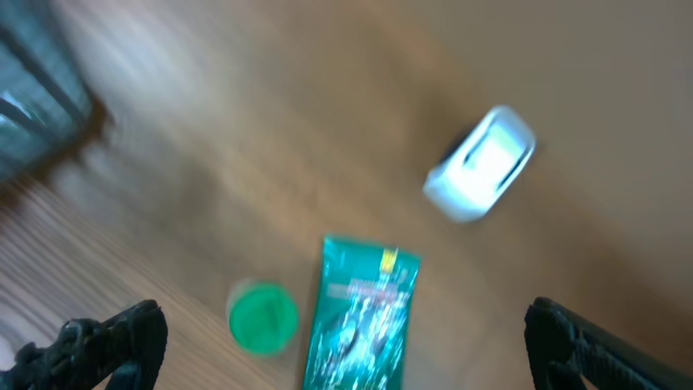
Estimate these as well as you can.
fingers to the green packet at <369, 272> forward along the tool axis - 0.29 meters
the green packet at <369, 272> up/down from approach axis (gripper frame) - Down: 0.21 meters
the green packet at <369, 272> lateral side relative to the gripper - Right
